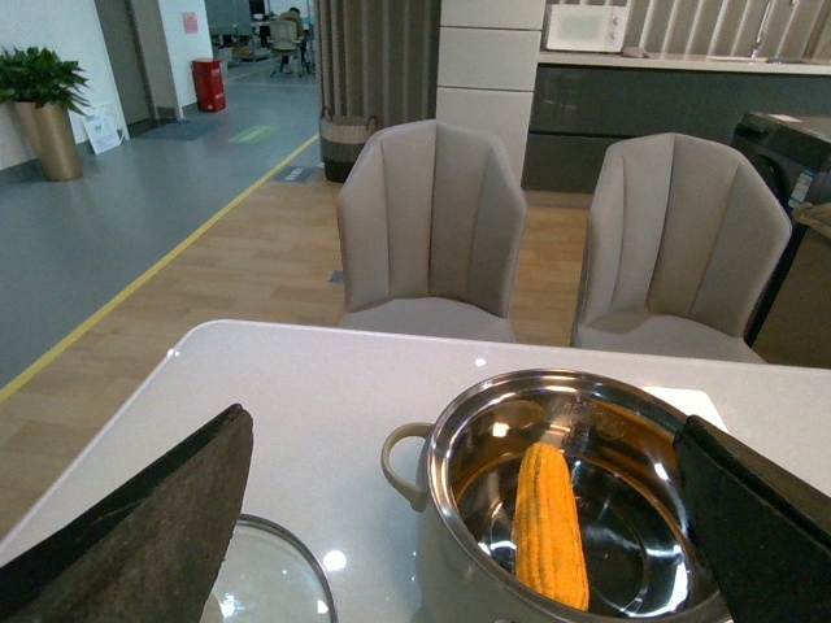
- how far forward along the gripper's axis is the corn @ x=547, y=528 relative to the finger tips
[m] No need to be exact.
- 0.18 m.
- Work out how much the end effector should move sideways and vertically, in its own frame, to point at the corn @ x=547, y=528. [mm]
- Right by 90 mm, down by 258 mm.
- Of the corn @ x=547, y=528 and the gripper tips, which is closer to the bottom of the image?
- The corn @ x=547, y=528.
